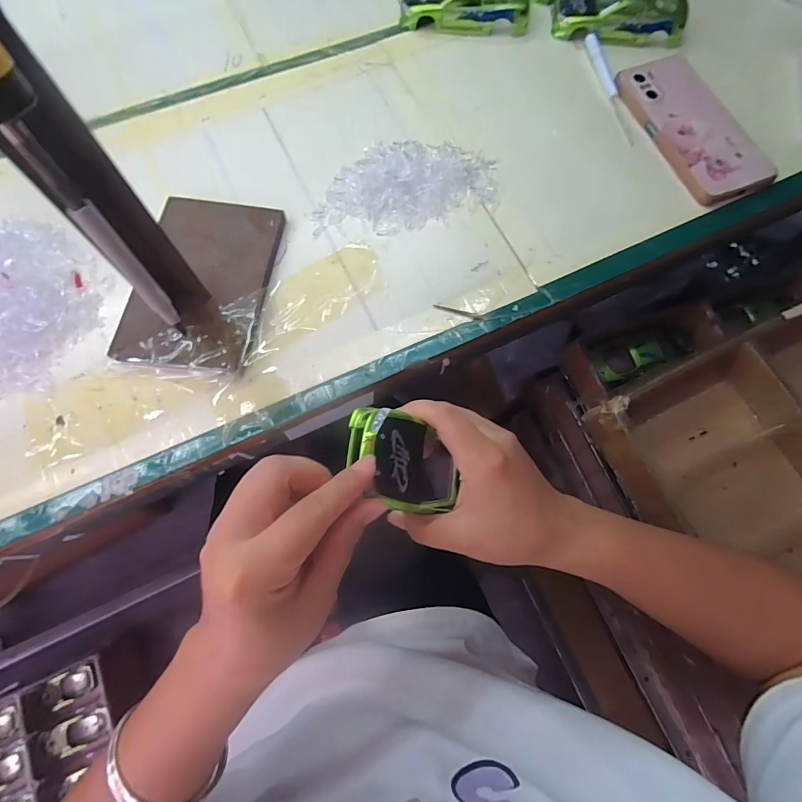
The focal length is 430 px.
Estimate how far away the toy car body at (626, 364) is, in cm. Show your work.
Opposite edges: (595, 369), (665, 355)
Physical span ≈ 7.6 cm
Apparent span = √((665 − 595)² + (369 − 355)²) = 71 px
Depth = focal length × physical span ÷ apparent span = 430 × 7.6 ÷ 71 = 46.0 cm
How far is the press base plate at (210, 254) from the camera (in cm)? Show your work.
Opposite edges: (224, 202), (178, 369)
Physical span ≈ 13.7 cm
Apparent span = √((224 − 178)² + (369 − 202)²) = 173 px
Depth = focal length × physical span ÷ apparent span = 430 × 13.7 ÷ 173 = 34.1 cm
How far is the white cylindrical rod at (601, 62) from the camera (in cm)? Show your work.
Opposite edges: (587, 34), (614, 98)
Physical span ≈ 6.9 cm
Apparent span = √((614 − 587)² + (98 − 34)²) = 69 px
Depth = focal length × physical span ÷ apparent span = 430 × 6.9 ÷ 69 = 43.0 cm
